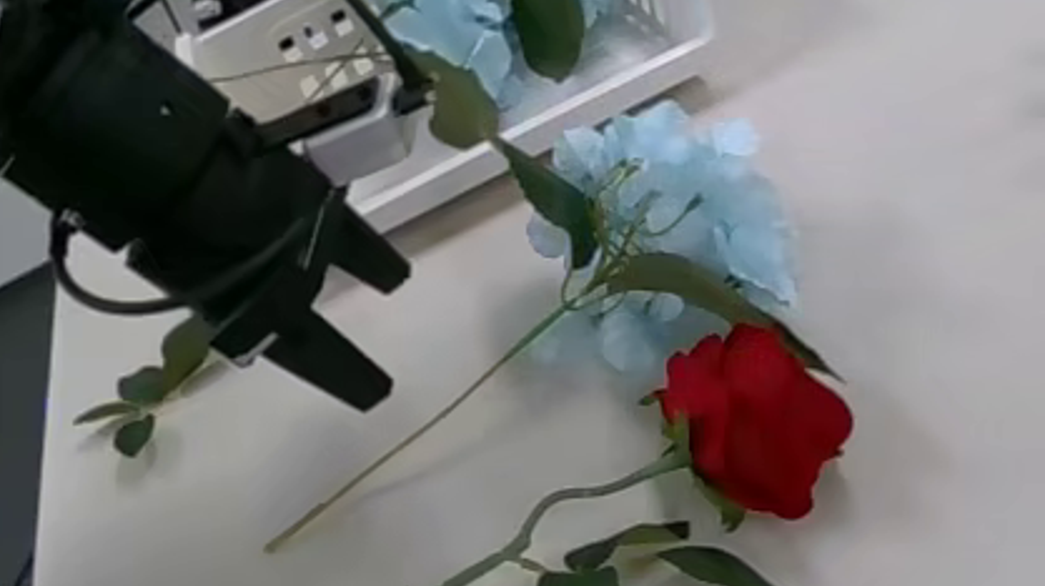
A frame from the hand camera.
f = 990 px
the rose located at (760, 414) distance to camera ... 373 mm.
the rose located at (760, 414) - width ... 73 mm.
